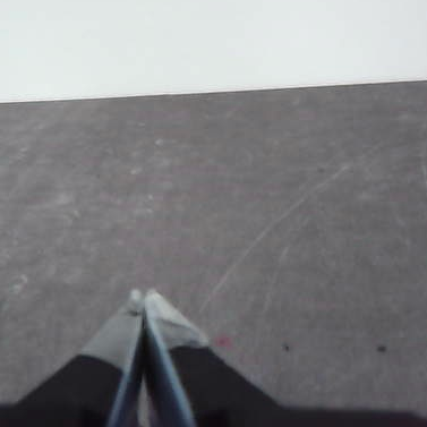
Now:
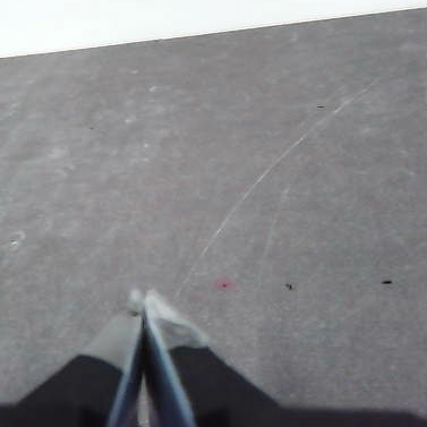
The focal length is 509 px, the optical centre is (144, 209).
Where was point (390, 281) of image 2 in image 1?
[384, 348]
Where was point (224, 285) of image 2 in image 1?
[222, 342]
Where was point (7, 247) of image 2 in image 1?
[9, 290]
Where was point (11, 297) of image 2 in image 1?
[11, 341]
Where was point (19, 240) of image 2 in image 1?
[22, 284]
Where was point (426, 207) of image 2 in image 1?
[421, 276]
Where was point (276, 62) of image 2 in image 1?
[279, 124]
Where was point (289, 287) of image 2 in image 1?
[286, 348]
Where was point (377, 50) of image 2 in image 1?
[376, 119]
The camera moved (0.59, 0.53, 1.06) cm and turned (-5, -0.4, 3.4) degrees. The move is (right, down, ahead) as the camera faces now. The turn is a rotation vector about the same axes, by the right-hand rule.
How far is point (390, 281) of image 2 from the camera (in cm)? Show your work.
Same point in image 1: (384, 348)
Lens distortion: small
Corrected for the turn = (384, 348) rotated by (5, 0.4, -3.4) degrees = (390, 287)
Shift in y = 287 − 281 = 6 px, too small to triangulate
Estimated depth ≈ 28.9 cm
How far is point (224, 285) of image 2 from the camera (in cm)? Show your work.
Same point in image 1: (222, 342)
Lens distortion: small
Corrected for the turn = (222, 342) rotated by (5, 0.4, -3.4) degrees = (231, 291)
Shift in x = 231 − 224 = 7 px, too small to triangulate
Estimated depth ≈ 30.5 cm
